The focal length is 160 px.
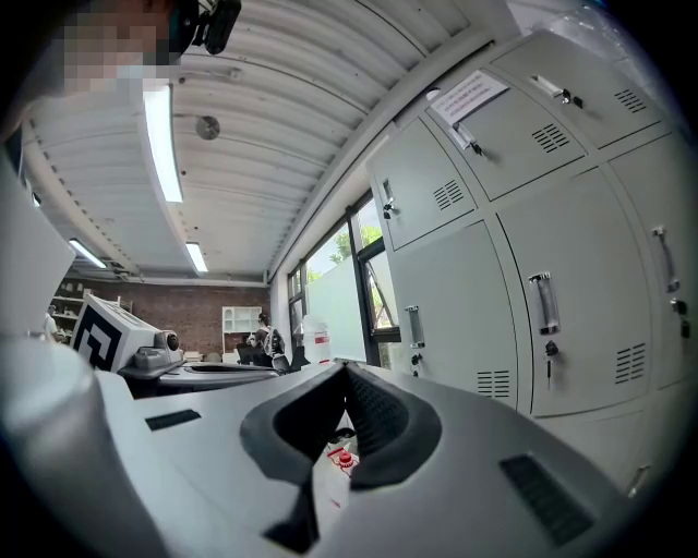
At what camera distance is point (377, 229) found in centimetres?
166.2

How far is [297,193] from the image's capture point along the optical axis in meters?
1.95

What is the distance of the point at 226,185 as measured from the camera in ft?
5.01

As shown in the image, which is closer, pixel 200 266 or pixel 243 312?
pixel 200 266

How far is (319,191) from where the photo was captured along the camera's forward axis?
1.79 metres

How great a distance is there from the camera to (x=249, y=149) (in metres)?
1.22

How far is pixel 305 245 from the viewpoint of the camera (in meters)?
2.72

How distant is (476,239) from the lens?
301 millimetres

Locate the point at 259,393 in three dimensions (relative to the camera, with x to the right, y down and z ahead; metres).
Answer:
(-0.041, 0.052, 0.060)

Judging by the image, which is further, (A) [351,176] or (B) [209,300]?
(B) [209,300]

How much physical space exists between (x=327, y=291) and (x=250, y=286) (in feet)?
8.95

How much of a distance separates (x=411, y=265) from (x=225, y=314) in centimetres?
447.0

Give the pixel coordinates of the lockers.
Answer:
[513, 294]

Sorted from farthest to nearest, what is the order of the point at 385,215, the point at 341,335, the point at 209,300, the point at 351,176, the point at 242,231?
the point at 209,300
the point at 242,231
the point at 341,335
the point at 351,176
the point at 385,215

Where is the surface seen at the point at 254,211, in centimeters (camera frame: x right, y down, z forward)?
(-136.3, -99.5, 208.5)

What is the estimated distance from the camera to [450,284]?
0.34 metres

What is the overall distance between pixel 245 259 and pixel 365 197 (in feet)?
9.85

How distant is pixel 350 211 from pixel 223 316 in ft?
12.57
